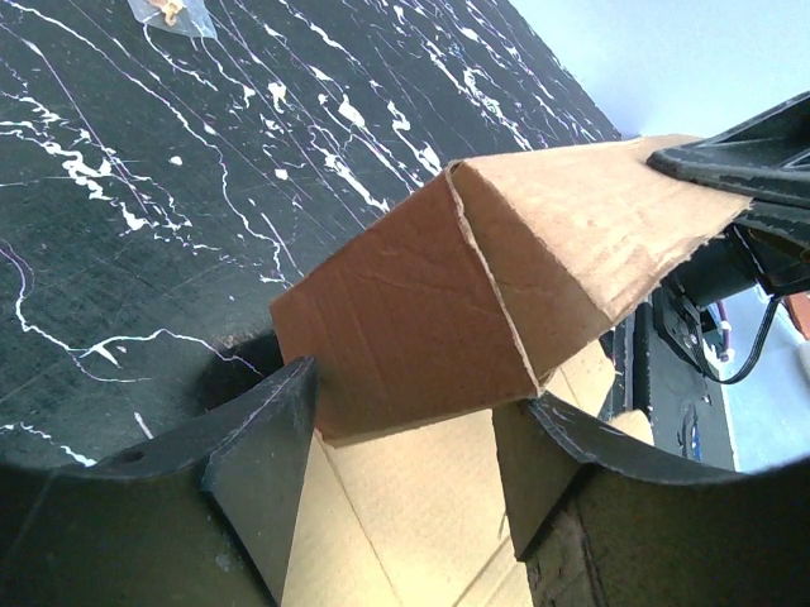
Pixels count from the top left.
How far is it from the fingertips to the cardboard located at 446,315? 44 mm
